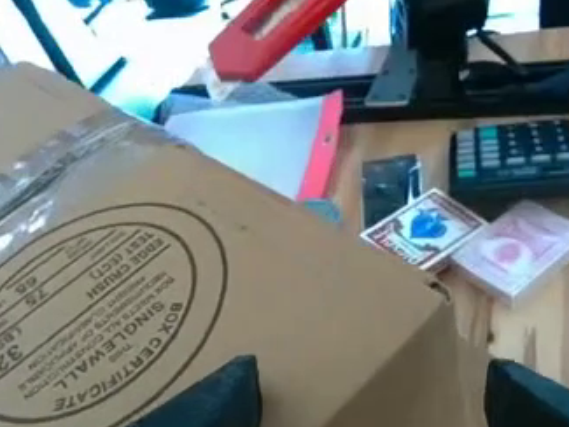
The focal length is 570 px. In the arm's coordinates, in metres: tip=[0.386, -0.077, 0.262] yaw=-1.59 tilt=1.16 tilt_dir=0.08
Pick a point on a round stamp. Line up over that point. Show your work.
Round stamp: pixel (83, 328)
Where the gripper would land: (376, 388)
Offset right in the image ≈ -0.065 m
Offset up in the image ≈ 0.022 m
Image right, in the arm's axes = (cos(yaw), sin(yaw)) = (cos(-1.59), sin(-1.59)) = (-0.019, -1.000)
Image up, in the arm's axes = (-sin(yaw), cos(yaw)) = (1.000, -0.019)
Move = offset right × image right + offset up × image up = -0.065 × (-0.019, -1.000) + 0.022 × (1.000, -0.019) = (0.023, 0.065) m
Goal = tip + move = (0.386, -0.077) + (0.023, 0.065) = (0.409, -0.012) m
Distance to move = √(0.023² + 0.065²) = 0.069 m
Lined up already (within 0.02 m)? 0.069 ≥ 0.02, so no
